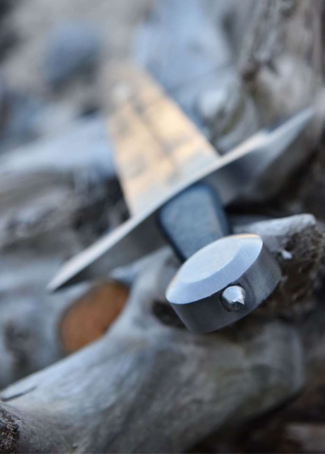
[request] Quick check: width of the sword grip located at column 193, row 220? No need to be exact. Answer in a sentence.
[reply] A gripper closing on the sword grip located at column 193, row 220 needs an opening of about 3 cm.
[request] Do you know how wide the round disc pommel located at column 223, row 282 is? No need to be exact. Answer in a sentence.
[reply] The true width of the round disc pommel located at column 223, row 282 is 5 cm.
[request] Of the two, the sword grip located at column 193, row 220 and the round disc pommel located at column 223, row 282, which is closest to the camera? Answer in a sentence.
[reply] Of the sword grip located at column 193, row 220 and the round disc pommel located at column 223, row 282, the lower depth value goes to the round disc pommel.
